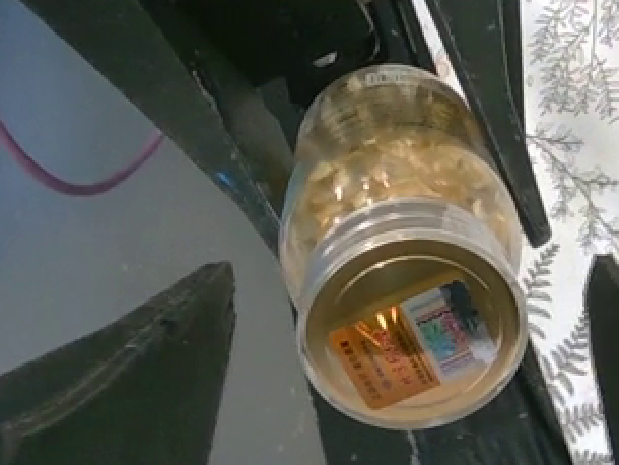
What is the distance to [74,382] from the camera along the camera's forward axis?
0.095 metres

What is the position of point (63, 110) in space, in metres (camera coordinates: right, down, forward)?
(-0.191, -0.097, 0.650)

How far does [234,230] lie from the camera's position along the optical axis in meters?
0.502

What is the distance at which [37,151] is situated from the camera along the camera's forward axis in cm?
66.6

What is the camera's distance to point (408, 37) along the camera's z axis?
429 millimetres

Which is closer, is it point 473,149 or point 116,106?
point 473,149

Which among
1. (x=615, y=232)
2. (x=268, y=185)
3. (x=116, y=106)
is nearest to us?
(x=268, y=185)

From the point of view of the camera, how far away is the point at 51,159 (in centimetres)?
65.0

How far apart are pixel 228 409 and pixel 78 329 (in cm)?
16.0

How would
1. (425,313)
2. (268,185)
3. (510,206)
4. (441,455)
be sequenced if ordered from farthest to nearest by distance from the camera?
(441,455), (268,185), (510,206), (425,313)

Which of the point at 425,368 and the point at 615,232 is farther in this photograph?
the point at 615,232

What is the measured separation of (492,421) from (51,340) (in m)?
0.358

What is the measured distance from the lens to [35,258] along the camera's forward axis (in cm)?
64.1

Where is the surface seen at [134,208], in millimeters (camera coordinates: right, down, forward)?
(-119, -18, 571)

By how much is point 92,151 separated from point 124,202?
6.2 cm

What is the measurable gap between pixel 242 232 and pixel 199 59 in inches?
12.20

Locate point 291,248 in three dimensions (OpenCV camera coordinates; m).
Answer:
(-0.003, 0.003, 0.170)

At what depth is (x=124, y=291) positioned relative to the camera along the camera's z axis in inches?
22.16

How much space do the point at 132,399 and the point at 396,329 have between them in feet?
0.173

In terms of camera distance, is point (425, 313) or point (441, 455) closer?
point (425, 313)

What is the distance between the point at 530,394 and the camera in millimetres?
363

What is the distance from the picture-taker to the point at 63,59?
0.663m

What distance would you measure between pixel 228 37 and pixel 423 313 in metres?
0.107
